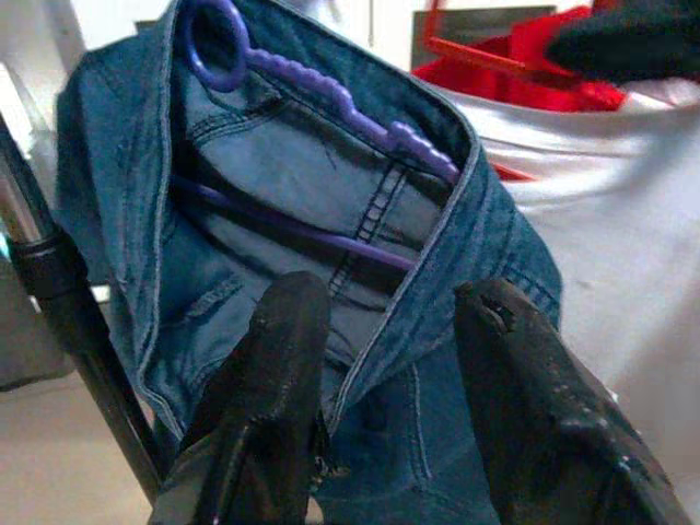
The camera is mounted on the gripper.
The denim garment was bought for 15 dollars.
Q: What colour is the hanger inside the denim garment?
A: Purple
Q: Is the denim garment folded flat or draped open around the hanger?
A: Draped open
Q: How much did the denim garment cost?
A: The denim garment cost 15 dollars.
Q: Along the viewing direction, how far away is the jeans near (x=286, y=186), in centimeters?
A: 19.8 centimetres
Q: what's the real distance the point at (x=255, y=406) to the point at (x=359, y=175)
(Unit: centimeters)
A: 14.2 centimetres
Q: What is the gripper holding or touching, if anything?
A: The gripper's fingers appear to be up against the blue denim garment.
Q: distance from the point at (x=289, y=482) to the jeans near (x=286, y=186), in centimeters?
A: 15.1 centimetres
